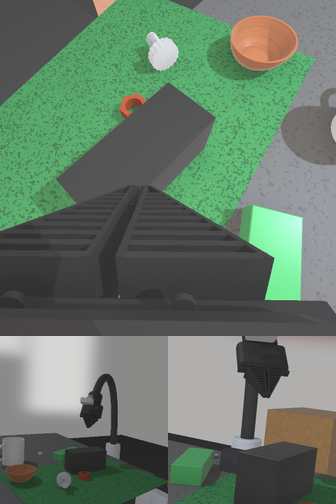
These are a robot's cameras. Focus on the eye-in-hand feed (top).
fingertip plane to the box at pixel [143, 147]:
10.5 cm
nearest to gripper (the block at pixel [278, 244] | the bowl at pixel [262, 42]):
the block
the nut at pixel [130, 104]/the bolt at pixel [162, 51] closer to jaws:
the nut
